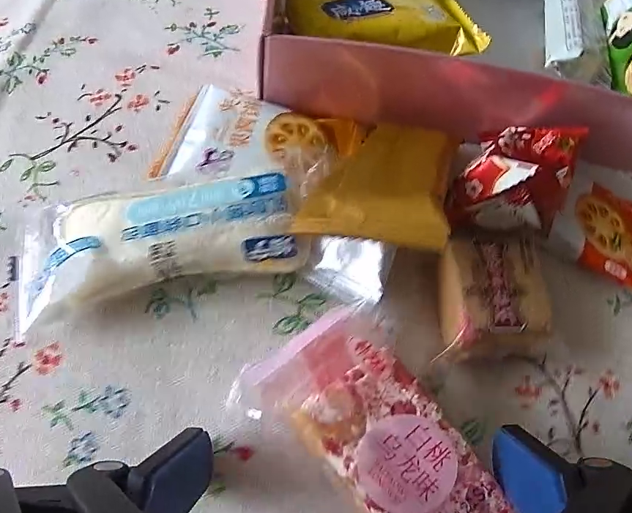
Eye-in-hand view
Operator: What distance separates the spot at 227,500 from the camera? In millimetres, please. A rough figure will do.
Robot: 148mm
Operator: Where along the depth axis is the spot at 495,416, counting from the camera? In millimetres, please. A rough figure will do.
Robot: 168mm
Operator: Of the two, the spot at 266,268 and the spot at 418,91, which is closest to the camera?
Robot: the spot at 266,268
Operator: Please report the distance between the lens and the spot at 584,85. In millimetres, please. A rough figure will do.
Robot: 196mm
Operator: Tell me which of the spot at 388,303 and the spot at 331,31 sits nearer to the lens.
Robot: the spot at 388,303
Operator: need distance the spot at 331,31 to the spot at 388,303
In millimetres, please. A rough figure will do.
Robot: 123mm
